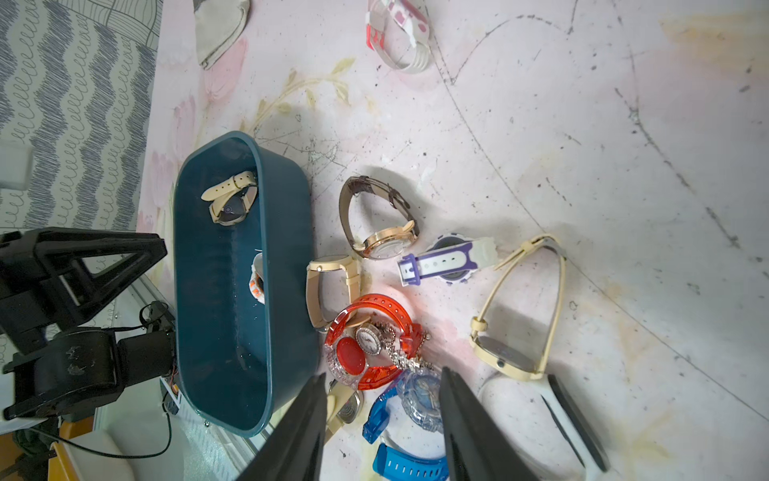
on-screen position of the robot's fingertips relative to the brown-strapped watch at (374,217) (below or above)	below
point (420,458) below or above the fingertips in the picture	below
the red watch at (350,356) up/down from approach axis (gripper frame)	down 0.08 metres
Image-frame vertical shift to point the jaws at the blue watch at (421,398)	down
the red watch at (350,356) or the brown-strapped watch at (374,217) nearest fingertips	the red watch
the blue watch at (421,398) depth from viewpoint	0.18 metres
